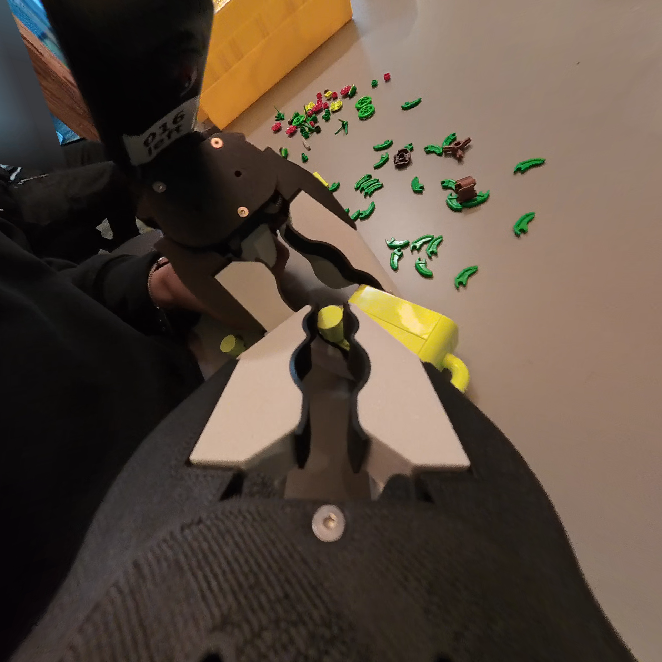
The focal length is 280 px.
The camera is separated from the block @ (x=404, y=322) by 146 mm.
The yellow bin @ (x=272, y=46) sits 404 mm from the camera.
Looking at the spot at pixel (x=238, y=549) and the spot at pixel (x=454, y=377), the camera sits closer to the spot at pixel (x=238, y=549).
The camera sees the spot at pixel (x=322, y=5) at a depth of 395 mm.
From where the picture was taken, the spot at pixel (x=301, y=445) is about 73 mm away.
